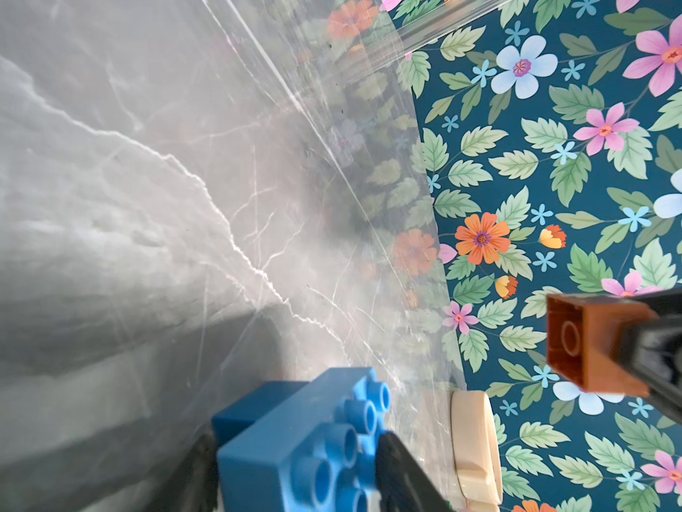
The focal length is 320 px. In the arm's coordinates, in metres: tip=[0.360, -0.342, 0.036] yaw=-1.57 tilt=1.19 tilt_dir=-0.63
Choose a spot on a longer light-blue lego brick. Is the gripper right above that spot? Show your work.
Longer light-blue lego brick: pixel (294, 465)
Where the gripper would land: (301, 448)
Gap right in the image: about -0.027 m
Gap up in the image: about 0.000 m
Image right, in the arm's axes = (cos(yaw), sin(yaw)) = (cos(-1.57), sin(-1.57)) = (0.001, -1.000)
Image up, in the arm's axes = (-sin(yaw), cos(yaw)) = (1.000, 0.001)
Move = gap right * image right + gap up * image up = -0.027 * (0.001, -1.000) + 0.000 * (1.000, 0.001) = (0.000, 0.027) m
Goal = tip + move = (0.360, -0.342) + (0.000, 0.027) = (0.360, -0.315) m
Length of the move = sqrt(0.000^2 + 0.027^2) = 0.027 m
Lined up (within 0.02 m)? 0.027 >= 0.02, so no
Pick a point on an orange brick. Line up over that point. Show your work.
Orange brick: pixel (589, 345)
Where the gripper would land: (301, 448)
Gap right in the image: about 0.076 m
Gap up in the image: about 0.031 m
Image right, in the arm's axes = (cos(yaw), sin(yaw)) = (cos(-1.57), sin(-1.57)) = (0.001, -1.000)
Image up, in the arm's axes = (-sin(yaw), cos(yaw)) = (1.000, 0.001)
Move = gap right * image right + gap up * image up = 0.076 * (0.001, -1.000) + 0.031 * (1.000, 0.001) = (0.031, -0.076) m
Goal = tip + move = (0.360, -0.342) + (0.031, -0.076) = (0.391, -0.418) m
Length of the move = sqrt(0.031^2 + (-0.076)^2) = 0.082 m
Already lined up (within 0.02 m)? 0.082 >= 0.02, so no
